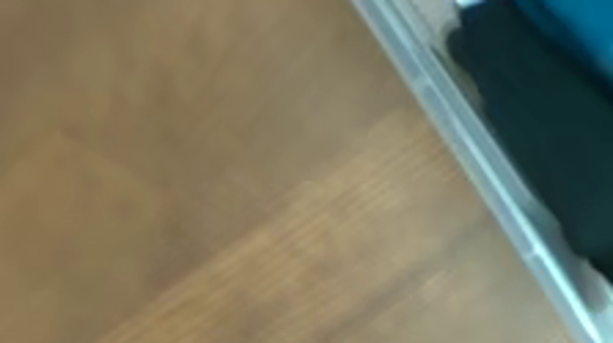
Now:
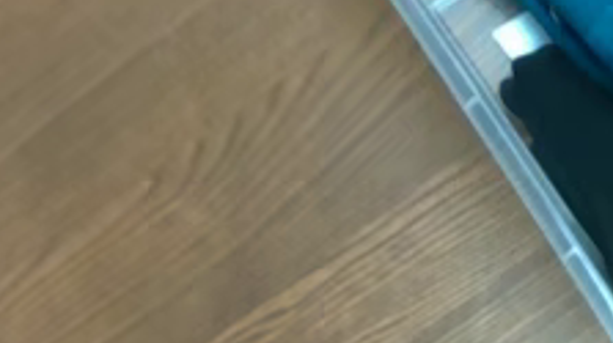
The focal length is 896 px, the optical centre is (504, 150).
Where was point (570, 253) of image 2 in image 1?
[528, 250]
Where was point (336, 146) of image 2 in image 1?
[269, 97]
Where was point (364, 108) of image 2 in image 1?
[296, 53]
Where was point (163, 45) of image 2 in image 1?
out of view
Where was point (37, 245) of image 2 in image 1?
out of view
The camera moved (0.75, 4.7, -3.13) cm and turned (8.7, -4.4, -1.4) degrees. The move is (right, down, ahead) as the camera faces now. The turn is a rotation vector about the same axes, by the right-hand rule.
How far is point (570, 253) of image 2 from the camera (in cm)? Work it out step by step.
Match in image 1: (528, 250)
Lens distortion: small
With the camera's turn undone = (528, 250) rotated by (-8.7, 4.4, 1.4) degrees = (595, 394)
Shift in y = 394 − 253 = 141 px
Pixels from centre = 394 − 150 = 244 px
Depth = (focal length × move down − pixels from centre × move ahead) / shift = (896 × 4.7 − 244 × (-3.13)) / 141 = (4211.2 − (-763.72)) / 141 = 4974.92 / 141 = 35.3 cm
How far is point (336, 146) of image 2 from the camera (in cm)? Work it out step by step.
Match in image 1: (269, 97)
Lens distortion: small
With the camera's turn undone = (269, 97) rotated by (-8.7, 4.4, 1.4) degrees = (341, 228)
Shift in y = 228 − 146 = 82 px
Pixels from centre = 228 − 150 = 78 px
Depth = (focal length × move down − pixels from centre × move ahead) / shift = (896 × 4.7 − 78 × (-3.13)) / 82 = (4211.2 − (-244.14)) / 82 = 4455.34 / 82 = 54.3 cm
